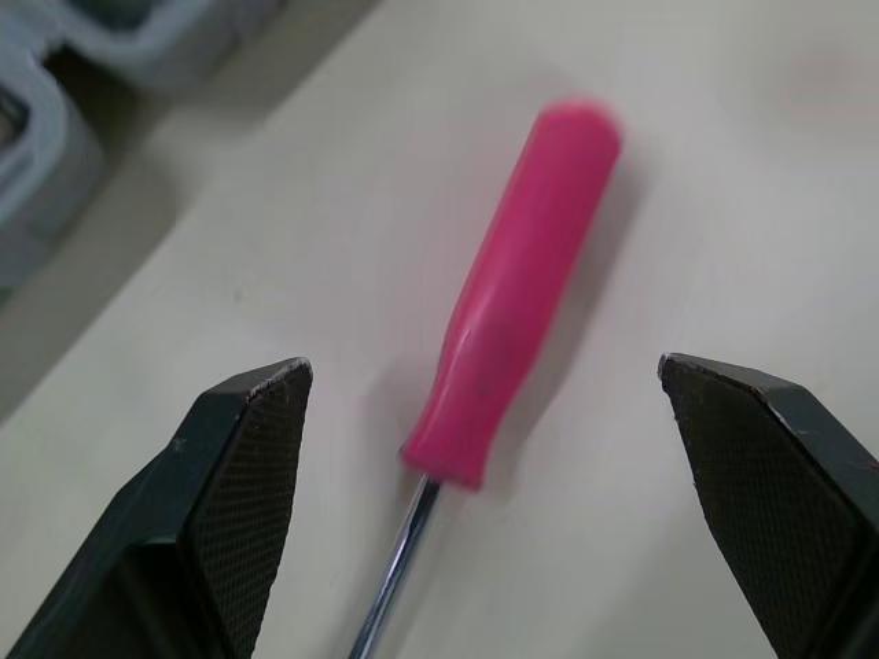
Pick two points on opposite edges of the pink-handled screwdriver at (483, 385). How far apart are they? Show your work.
True size ≈ 1.6 cm
Endpoints: (439, 367), (512, 397)
Apparent size = sqrt((512 - 439)^2 + (397 - 367)^2) = 79 px
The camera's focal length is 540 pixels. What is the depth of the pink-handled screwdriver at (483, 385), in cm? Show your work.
Distance from the camera = focal length * true size / apparent size = 540 * 1.6 / 79 = 10.9 cm
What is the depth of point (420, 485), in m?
0.114
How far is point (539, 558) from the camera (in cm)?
11.2
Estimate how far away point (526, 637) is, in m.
0.109
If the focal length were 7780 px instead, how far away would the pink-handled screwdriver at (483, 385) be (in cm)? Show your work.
Distance from the camera = focal length * true size / apparent size = 7780 * 1.6 / 79 = 157.6 cm
